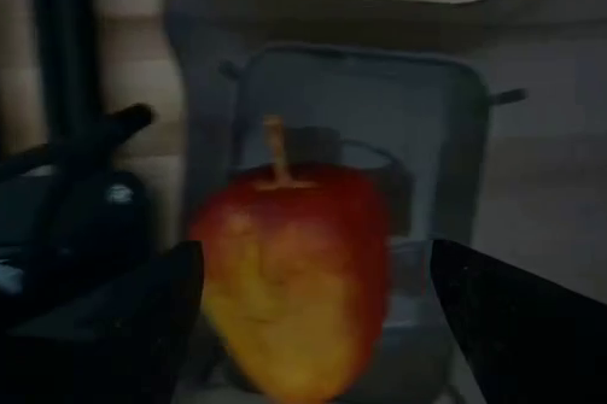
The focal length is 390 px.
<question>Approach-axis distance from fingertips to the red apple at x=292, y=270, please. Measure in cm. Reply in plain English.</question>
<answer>About 1.5 cm, forward only.</answer>
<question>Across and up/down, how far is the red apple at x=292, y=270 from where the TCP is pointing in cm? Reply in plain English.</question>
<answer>That's 0.9 cm to the left and 1.4 cm down.</answer>
